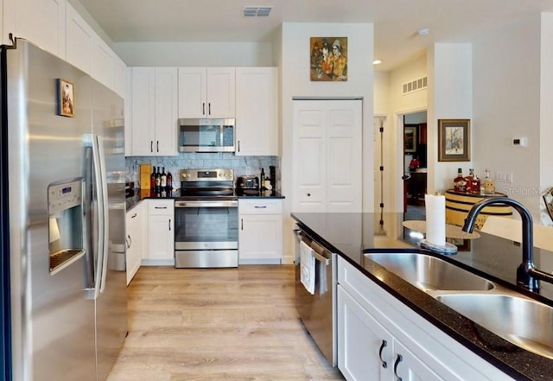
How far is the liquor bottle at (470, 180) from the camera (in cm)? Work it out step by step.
Edge pixels: (471, 168), (469, 192)
True span ≈ 32.8 cm
Apparent span = sqrt((471 - 469)^2 + (192 - 168)^2) = 24 px
Focal length ≈ 360 px
Distance from the camera = focal length * true span / apparent span = 360 * 32.8 / 24 = 492.0 cm
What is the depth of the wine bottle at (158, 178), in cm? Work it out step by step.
Edge pixels: (158, 166), (158, 193)
True span ≈ 36.6 cm
Apparent span = 193 - 166 = 27 px
Distance from the camera = focal length * true span / apparent span = 360 * 36.6 / 27 = 488.0 cm
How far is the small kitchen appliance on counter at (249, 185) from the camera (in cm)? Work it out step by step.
Edge pixels: (235, 185), (259, 185)
True span ≈ 32.7 cm
Apparent span = 259 - 235 = 24 px
Distance from the camera = focal length * true span / apparent span = 360 * 32.7 / 24 = 490.5 cm
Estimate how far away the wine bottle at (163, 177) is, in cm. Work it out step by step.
Edge pixels: (162, 167), (162, 191)
True span ≈ 34.0 cm
Apparent span = 191 - 167 = 24 px
Distance from the camera = focal length * true span / apparent span = 360 * 34.0 / 24 = 510.0 cm
